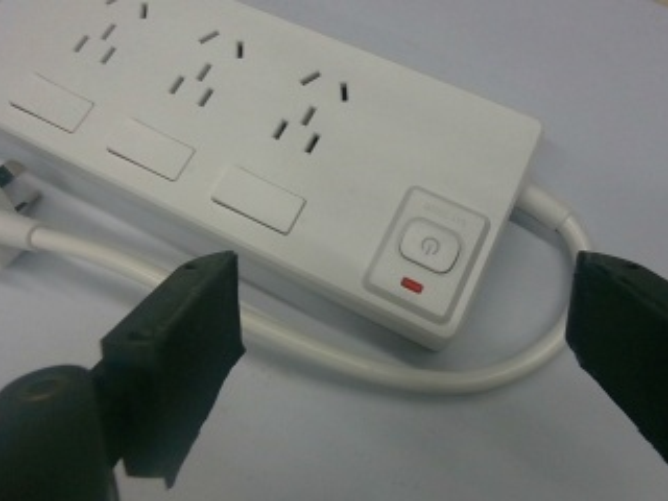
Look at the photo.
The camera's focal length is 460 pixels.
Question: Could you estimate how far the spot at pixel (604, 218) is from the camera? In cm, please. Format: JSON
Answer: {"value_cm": 16}

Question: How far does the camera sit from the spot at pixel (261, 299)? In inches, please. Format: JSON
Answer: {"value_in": 7}

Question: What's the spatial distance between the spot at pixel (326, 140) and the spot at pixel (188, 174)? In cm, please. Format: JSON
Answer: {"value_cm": 5}

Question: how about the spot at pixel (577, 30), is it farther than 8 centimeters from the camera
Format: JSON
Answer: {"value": true}

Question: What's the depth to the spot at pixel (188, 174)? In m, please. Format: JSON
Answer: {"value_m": 0.16}

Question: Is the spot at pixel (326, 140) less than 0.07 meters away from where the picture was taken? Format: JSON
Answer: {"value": false}

